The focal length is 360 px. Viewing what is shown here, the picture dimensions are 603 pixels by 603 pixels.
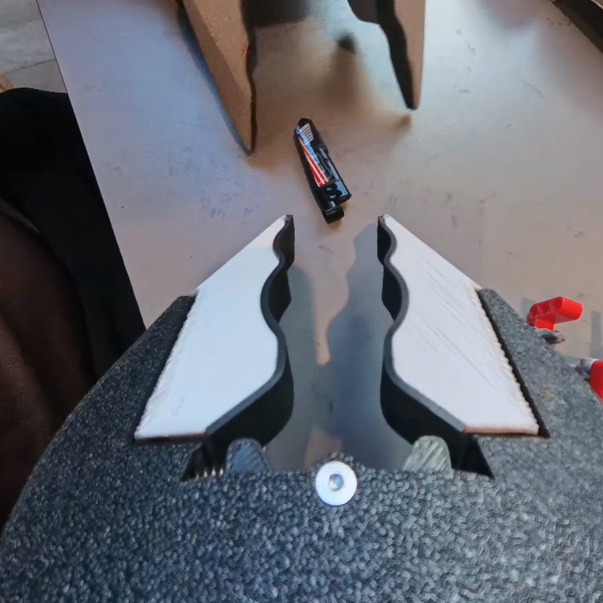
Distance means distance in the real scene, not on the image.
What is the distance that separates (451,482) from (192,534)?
3.6 cm

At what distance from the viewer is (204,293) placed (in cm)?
9.8

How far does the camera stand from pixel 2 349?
0.615 feet

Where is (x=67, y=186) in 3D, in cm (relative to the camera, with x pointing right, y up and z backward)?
(-16.9, 8.7, -27.2)

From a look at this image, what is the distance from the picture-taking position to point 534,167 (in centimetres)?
16.4

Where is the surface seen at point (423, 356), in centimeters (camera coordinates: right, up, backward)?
(2.7, -1.1, -7.6)

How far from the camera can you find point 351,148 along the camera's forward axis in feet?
0.56

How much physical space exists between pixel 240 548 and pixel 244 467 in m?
0.01

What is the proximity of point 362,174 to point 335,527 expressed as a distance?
15.0 centimetres

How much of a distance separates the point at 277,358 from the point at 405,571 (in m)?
0.04

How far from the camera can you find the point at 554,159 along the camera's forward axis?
164 millimetres

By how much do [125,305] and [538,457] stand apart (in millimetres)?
246

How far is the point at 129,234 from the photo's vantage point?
0.17 meters

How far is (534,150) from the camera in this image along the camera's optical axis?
0.543ft

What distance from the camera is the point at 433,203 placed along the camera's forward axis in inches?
6.40

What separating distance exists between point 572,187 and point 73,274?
11.89 inches

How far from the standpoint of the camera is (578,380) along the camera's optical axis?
2.69 inches

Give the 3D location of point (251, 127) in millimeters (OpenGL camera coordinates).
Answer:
(-21, 80, -154)
